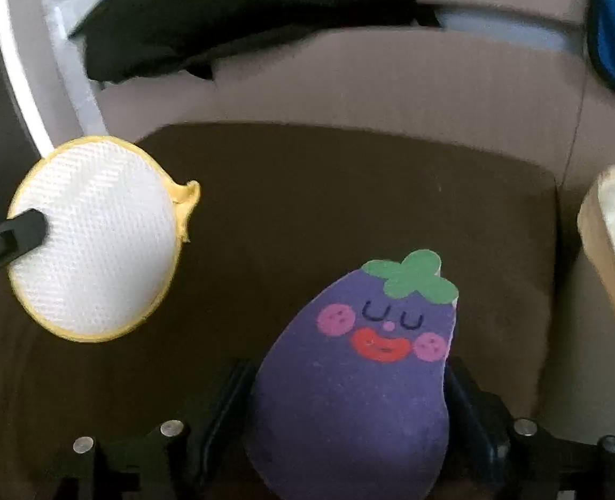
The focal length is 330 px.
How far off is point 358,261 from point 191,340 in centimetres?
10.6

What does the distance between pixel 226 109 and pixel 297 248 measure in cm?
33.3

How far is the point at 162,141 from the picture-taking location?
1.461 ft

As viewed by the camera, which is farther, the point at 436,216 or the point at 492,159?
the point at 492,159

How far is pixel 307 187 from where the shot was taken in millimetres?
262

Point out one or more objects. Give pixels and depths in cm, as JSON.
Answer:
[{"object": "eggplant sponge", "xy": [357, 394], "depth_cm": 9.0}, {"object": "brown table", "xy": [295, 192], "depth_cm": 26.1}]

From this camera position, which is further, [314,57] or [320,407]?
[314,57]

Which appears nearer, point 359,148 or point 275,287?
point 275,287

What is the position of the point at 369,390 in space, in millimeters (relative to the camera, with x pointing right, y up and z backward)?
(18, -42, -90)

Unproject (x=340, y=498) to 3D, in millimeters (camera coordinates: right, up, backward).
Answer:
(7, -68, -72)

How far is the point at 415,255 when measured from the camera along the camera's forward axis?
0.132 m

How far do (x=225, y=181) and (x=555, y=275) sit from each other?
10.95 inches

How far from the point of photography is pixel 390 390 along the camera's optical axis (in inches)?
3.49

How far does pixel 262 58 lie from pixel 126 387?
1.201 feet

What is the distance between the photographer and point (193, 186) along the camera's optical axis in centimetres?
18.6

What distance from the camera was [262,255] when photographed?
0.688ft

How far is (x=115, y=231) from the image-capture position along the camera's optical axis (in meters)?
0.155

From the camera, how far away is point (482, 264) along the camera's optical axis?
0.568 ft
